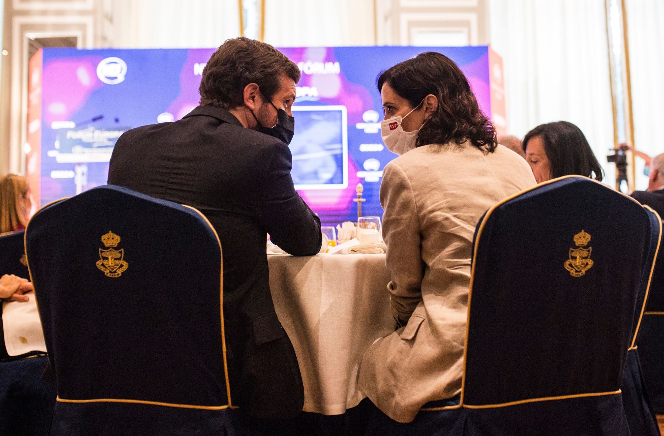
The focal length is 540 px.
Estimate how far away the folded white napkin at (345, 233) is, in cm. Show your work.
Endpoints: (346, 221), (346, 241)
Actual span ≈ 7.1 cm
Span in the image = 241 − 221 = 20 px
Depth = focal length × actual span / span in the image = 540 × 7.1 / 20 = 191.7 cm
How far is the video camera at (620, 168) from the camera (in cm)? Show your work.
Endpoints: (621, 144), (619, 191)
Actual span ≈ 39.4 cm
Span in the image = √((621 − 619)² + (191 − 144)²) = 47 px
Depth = focal length × actual span / span in the image = 540 × 39.4 / 47 = 452.7 cm
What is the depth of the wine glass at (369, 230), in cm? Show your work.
Endpoints: (369, 216), (369, 243)
Actual span ≈ 8.2 cm
Span in the image = 243 − 216 = 27 px
Depth = focal length × actual span / span in the image = 540 × 8.2 / 27 = 164.0 cm
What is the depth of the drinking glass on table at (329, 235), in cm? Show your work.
Endpoints: (327, 226), (332, 246)
Actual span ≈ 7.7 cm
Span in the image = √((332 − 327)² + (246 − 226)²) = 21 px
Depth = focal length × actual span / span in the image = 540 × 7.7 / 21 = 198.0 cm
